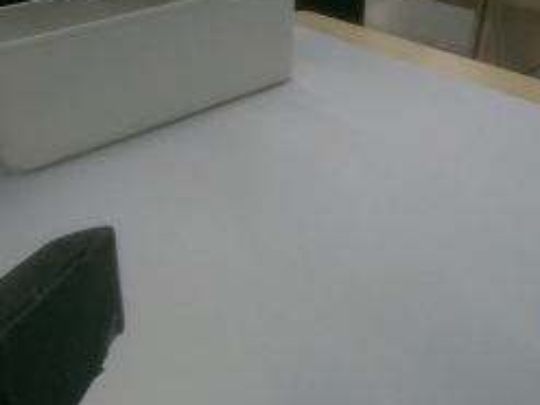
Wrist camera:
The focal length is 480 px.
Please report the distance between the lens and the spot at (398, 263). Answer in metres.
0.262m

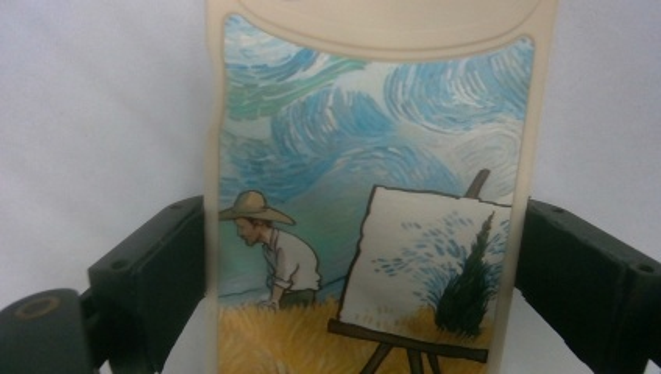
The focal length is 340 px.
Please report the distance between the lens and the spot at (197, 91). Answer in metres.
0.095m

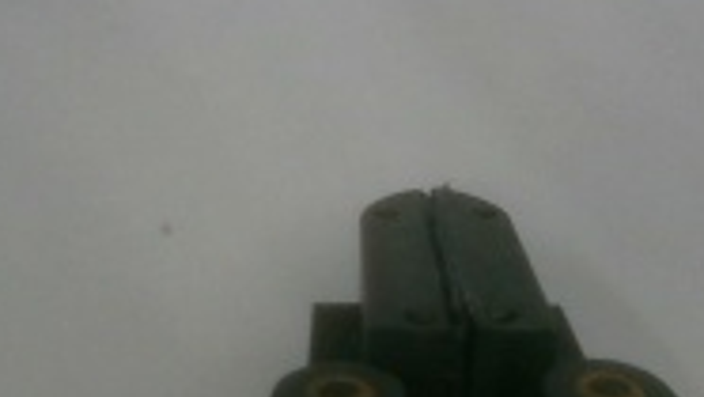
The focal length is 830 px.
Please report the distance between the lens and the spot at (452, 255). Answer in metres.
0.084m

